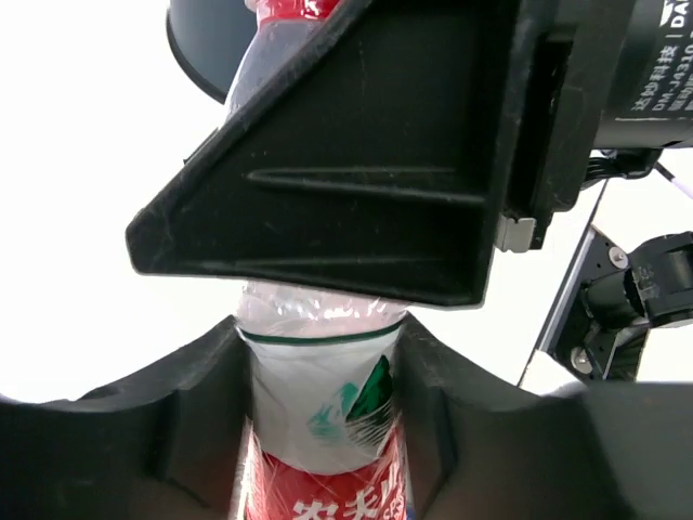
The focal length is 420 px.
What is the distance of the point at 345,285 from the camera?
0.089 meters

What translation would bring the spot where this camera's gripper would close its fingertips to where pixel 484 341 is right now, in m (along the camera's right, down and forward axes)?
(0.154, 0.061, 0.290)

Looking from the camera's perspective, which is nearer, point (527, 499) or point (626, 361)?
point (527, 499)

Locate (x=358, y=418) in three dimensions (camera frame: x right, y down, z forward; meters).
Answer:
(0.005, 0.041, 0.113)

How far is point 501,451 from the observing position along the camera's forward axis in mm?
40

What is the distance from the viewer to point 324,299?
0.342ft

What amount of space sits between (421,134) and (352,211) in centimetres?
2.0

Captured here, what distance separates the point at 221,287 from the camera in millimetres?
374

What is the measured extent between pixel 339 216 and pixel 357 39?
0.032 m

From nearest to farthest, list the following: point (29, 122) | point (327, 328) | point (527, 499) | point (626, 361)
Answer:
1. point (527, 499)
2. point (327, 328)
3. point (29, 122)
4. point (626, 361)

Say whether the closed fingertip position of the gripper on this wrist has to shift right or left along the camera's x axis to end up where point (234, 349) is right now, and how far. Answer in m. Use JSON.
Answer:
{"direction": "left", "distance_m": 0.021}

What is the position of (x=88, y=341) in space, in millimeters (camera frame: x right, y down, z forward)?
(-198, 58, 327)

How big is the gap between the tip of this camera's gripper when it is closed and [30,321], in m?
0.289

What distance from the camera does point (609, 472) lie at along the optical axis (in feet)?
0.095

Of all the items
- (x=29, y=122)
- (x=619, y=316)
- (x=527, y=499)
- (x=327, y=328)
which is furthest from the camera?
(x=619, y=316)

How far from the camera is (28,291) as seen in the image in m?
0.326

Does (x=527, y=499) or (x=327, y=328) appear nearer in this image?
(x=527, y=499)

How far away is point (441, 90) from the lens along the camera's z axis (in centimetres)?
7.7

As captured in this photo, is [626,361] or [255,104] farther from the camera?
[626,361]

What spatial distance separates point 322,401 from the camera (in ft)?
0.364

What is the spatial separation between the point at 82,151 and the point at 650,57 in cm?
41.9

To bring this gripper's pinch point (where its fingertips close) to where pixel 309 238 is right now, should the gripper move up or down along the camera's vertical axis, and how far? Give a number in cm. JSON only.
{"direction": "up", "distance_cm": 2.3}

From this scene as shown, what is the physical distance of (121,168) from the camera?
383mm

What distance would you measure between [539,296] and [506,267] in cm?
5.2

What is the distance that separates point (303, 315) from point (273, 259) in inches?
0.84

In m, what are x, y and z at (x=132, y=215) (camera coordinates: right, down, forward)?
(-0.185, -0.046, 0.371)

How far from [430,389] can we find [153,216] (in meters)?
0.066
